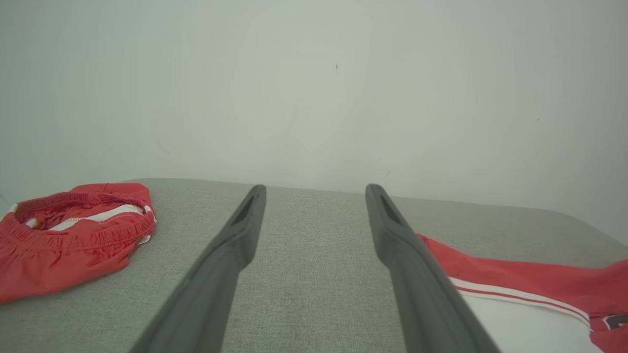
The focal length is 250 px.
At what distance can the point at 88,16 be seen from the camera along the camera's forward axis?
0.50m

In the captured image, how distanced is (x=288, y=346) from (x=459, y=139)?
65.5 cm

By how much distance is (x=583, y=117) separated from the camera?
65.6 centimetres

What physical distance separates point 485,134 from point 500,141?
55 millimetres

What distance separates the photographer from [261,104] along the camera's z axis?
590mm

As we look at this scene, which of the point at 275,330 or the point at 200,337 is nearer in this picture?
the point at 200,337

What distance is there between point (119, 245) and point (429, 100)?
668 mm

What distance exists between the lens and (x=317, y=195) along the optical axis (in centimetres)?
47.5

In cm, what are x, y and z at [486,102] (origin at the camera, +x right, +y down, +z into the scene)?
(44.1, -19.0, 62.4)

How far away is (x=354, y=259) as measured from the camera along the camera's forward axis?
305 mm

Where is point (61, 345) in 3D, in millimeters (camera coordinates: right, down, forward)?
(-207, 139, 182)

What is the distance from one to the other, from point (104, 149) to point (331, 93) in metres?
0.58

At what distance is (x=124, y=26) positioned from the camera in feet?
1.69

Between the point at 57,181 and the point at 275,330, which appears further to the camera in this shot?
the point at 57,181

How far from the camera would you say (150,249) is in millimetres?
285

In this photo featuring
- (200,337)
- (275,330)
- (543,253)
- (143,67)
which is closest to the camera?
(200,337)

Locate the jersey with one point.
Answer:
[520, 280]

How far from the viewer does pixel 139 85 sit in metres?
0.56
